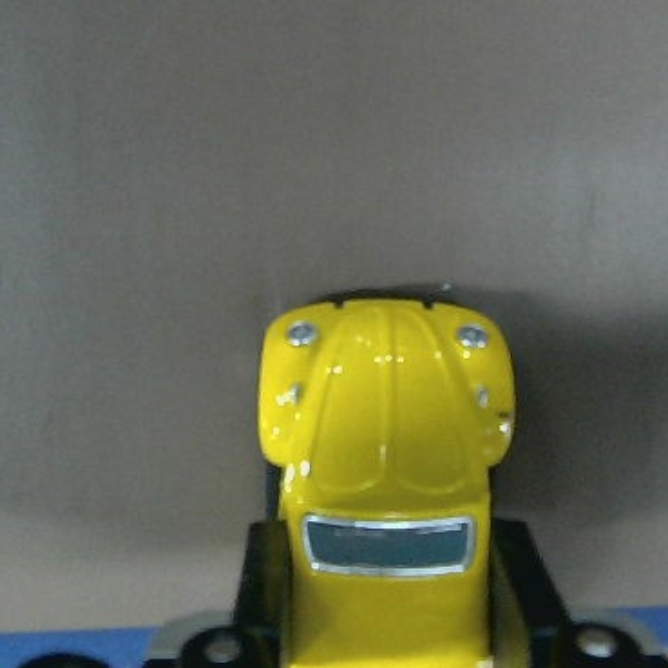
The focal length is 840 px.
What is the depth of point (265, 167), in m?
0.170
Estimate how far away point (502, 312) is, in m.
0.176
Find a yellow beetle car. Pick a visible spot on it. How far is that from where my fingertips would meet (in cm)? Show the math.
Where the fingertips would meet: at (395, 564), depth ≈ 16.0 cm
Yellow beetle car: at (384, 395), depth ≈ 14.8 cm
Forward = object depth - fingertip depth = 14.8 - 16.0 = -1.2 cm
Right of the fingertips ≈ -0.3 cm
Down from the fingertips ≈ -3.4 cm
Total distance = √(forward² + right² + down²) = √((-1.2)² + (-0.3)² + (-3.4)²) = 3.6 cm
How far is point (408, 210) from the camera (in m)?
0.173
